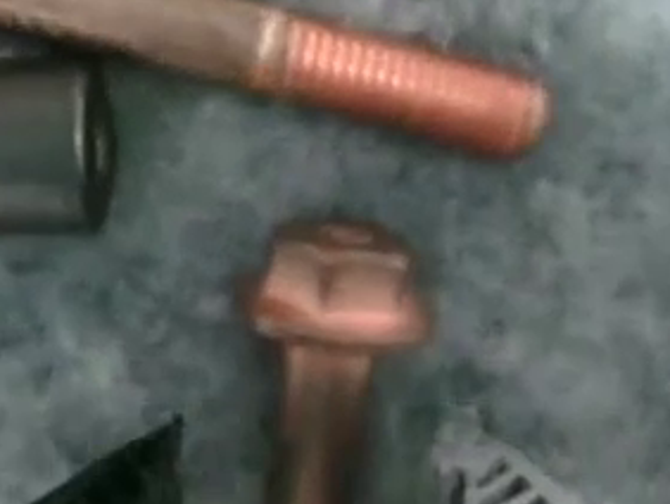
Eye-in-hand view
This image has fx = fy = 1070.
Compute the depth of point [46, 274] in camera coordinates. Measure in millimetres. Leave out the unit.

110

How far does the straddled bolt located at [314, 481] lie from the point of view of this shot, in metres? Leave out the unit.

0.113

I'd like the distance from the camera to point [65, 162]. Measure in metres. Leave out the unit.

0.104

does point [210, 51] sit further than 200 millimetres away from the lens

Nope.

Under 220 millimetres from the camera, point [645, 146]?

Yep.

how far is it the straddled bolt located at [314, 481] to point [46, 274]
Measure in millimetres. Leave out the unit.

36

